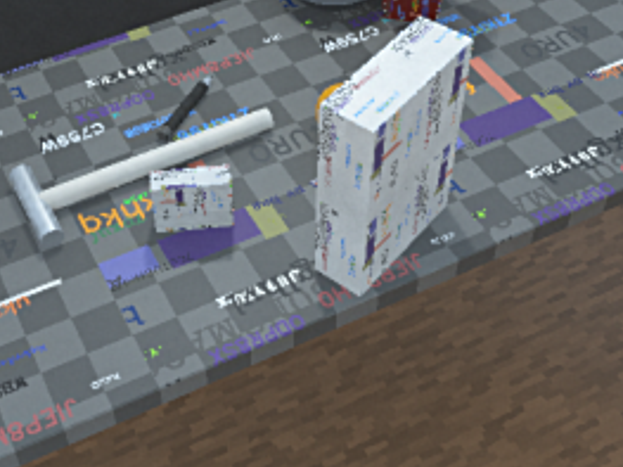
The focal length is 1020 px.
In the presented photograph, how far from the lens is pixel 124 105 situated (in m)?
1.240

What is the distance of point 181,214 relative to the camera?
109.1cm

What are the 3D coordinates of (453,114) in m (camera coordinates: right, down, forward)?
(0.139, -0.117, 1.021)

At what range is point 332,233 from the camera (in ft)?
3.338

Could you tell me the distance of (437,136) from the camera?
1.012 meters

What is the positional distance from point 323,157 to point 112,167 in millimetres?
300

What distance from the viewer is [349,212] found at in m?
0.977

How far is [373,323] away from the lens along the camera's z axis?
6.124 ft

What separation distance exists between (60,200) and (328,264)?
1.001 feet

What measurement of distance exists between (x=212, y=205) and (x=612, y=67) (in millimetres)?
549

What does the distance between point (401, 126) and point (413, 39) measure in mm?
96

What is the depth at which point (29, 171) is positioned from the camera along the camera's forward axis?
1131mm

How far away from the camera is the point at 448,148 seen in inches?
41.62

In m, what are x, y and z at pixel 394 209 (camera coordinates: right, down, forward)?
(0.080, -0.024, 1.015)

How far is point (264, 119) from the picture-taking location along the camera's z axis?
1.195m

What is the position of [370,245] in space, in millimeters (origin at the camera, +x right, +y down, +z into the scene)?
(57, 11, 1010)
